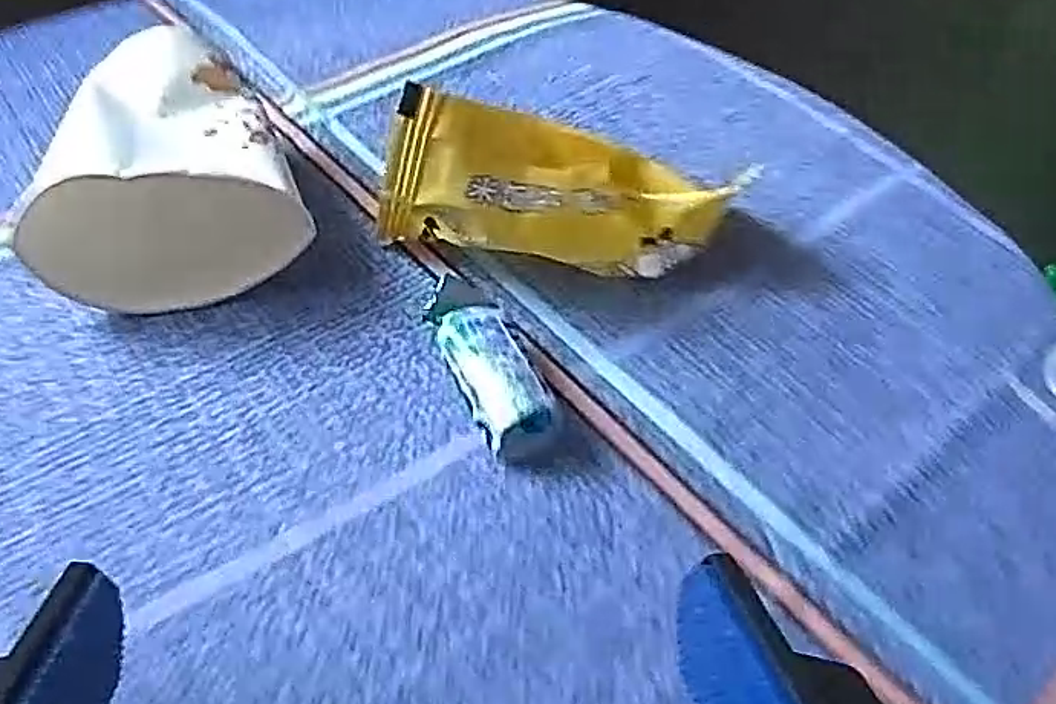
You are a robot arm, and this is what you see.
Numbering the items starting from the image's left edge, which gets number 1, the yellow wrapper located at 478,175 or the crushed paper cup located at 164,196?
The crushed paper cup
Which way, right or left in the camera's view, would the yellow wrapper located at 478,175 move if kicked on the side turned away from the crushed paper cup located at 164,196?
Left
